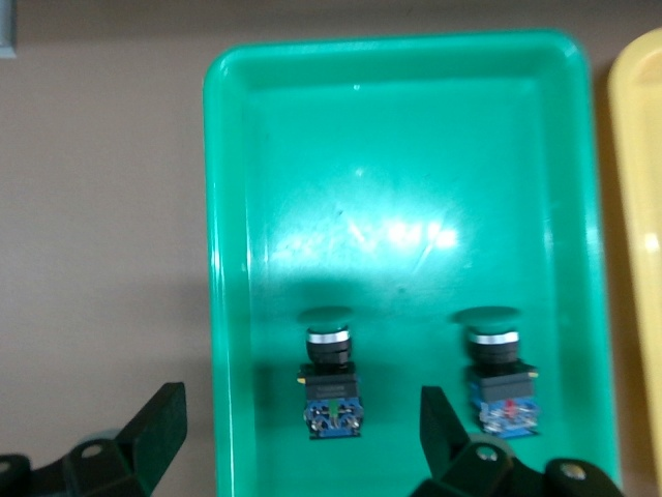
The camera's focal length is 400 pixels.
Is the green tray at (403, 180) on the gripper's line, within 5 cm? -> no
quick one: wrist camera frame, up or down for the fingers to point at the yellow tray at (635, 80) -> up
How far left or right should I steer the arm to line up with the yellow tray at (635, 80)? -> right: 21 cm
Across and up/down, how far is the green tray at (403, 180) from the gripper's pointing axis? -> right: 6 cm; up: 9 cm
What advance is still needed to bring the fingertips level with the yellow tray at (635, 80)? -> 11 cm
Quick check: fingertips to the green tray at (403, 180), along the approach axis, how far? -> 13 cm
